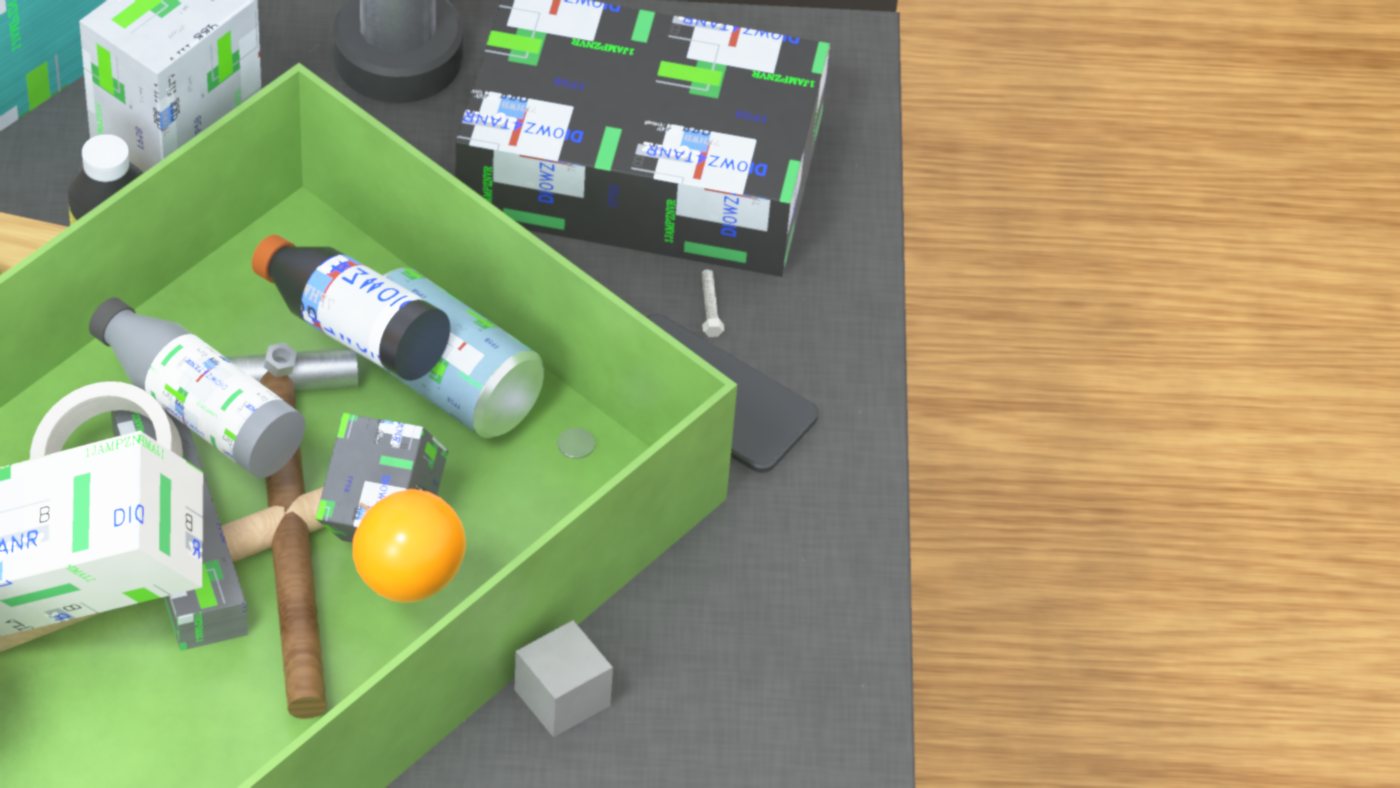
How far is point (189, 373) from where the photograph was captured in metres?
2.63

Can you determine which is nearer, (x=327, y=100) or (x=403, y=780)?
(x=403, y=780)

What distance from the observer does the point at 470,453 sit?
2731 mm

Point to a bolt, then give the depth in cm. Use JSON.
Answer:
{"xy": [712, 321], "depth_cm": 280.2}

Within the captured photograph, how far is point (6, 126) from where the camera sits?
289.5 cm

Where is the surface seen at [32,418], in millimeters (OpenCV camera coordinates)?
(-443, 16, 2730)

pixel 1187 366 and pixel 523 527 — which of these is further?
pixel 1187 366

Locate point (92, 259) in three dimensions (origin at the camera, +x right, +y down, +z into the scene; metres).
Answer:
(-0.402, -0.089, 2.717)

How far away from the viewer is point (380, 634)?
2634mm

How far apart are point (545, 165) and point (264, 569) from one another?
0.35m

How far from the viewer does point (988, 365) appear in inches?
141.82

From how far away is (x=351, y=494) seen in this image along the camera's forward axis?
2.61m

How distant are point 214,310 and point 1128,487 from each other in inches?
40.07

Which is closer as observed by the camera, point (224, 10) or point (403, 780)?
point (403, 780)

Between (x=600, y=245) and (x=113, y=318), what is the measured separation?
366mm

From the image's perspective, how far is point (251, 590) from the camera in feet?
8.70

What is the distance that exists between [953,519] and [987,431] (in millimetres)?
103

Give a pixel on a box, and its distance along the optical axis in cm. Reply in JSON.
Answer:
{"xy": [644, 130], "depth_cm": 282.0}

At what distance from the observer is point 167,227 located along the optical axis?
9.076ft
